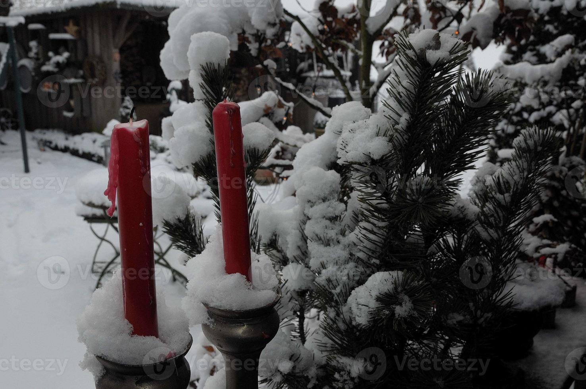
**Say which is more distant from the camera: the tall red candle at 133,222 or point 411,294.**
Point 411,294 is farther.

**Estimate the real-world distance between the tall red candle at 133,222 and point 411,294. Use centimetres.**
My estimate is 44.2 centimeters.

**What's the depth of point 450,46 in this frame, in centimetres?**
Depth: 86.3 centimeters.

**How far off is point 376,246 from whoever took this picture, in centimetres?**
Estimated at 96.4 centimeters.

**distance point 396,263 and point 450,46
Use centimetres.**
Around 35.5 centimeters.

